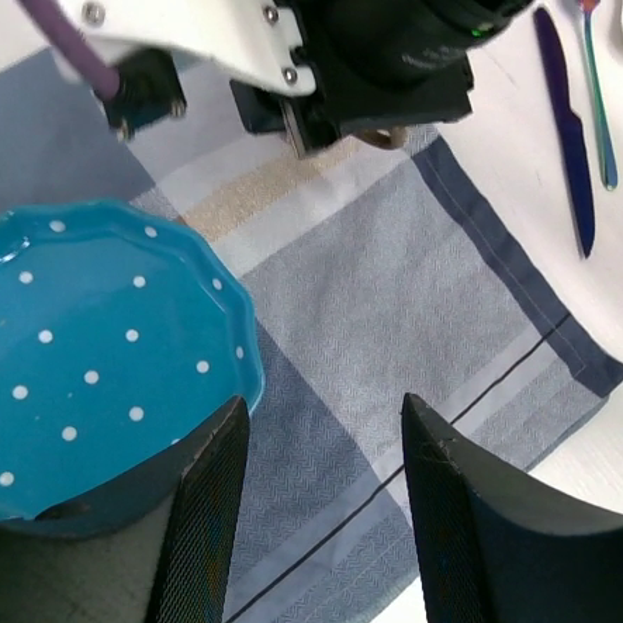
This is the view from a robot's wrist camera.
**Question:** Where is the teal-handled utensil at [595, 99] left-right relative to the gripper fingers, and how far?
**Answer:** Should be 21.3 centimetres right.

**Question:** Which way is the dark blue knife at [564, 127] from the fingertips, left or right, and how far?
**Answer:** 18.3 centimetres right to line up with the dark blue knife at [564, 127].

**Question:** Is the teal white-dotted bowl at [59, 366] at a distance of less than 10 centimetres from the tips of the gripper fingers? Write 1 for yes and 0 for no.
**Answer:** 0

